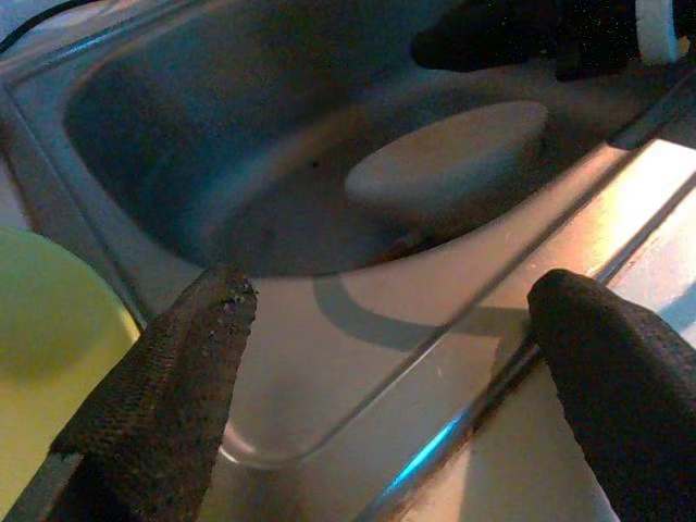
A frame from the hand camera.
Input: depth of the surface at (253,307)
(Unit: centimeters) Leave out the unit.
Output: 9.7
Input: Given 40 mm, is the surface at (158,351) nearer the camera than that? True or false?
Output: false
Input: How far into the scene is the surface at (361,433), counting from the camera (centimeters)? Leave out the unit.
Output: 10.0
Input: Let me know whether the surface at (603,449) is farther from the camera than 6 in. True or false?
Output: false
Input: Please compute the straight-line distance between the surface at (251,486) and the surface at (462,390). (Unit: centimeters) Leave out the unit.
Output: 5.2
